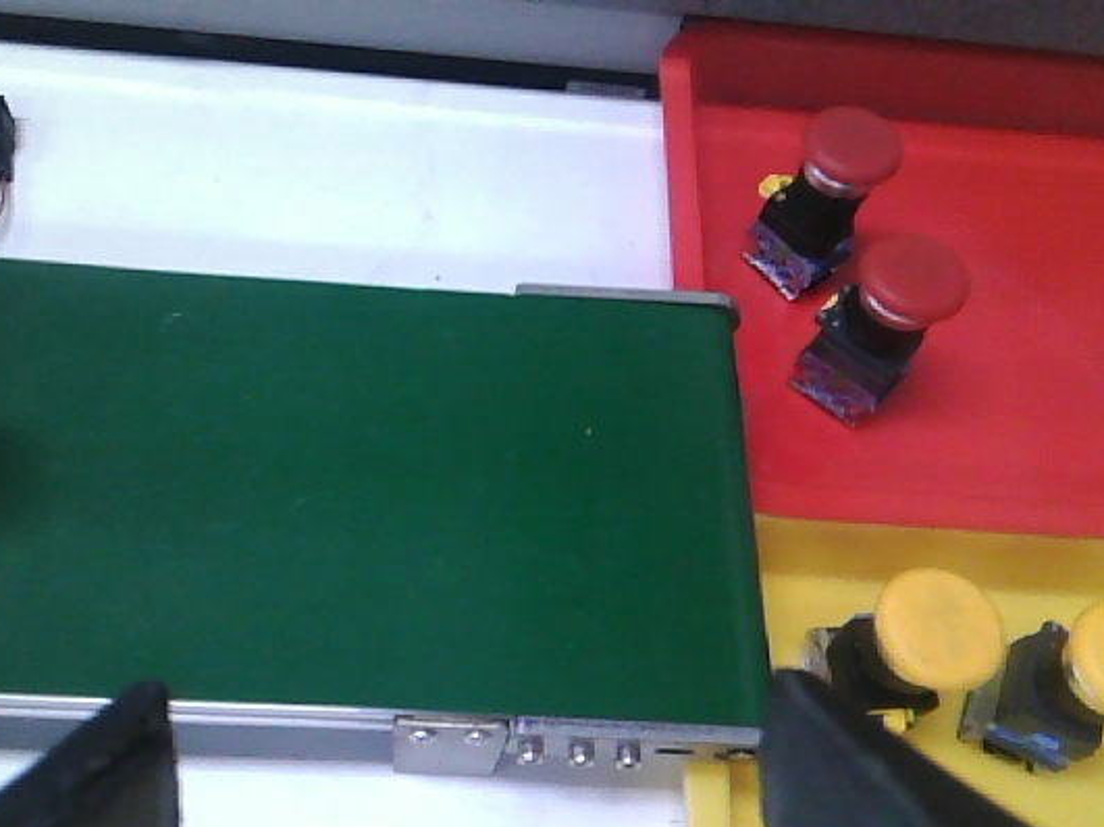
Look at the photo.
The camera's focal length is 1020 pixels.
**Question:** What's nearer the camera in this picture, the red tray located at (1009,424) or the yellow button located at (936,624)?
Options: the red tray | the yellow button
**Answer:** the yellow button

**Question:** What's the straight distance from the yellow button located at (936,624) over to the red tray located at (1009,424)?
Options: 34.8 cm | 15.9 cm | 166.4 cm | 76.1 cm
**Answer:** 15.9 cm

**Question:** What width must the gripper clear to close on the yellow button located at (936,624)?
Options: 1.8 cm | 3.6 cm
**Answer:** 3.6 cm

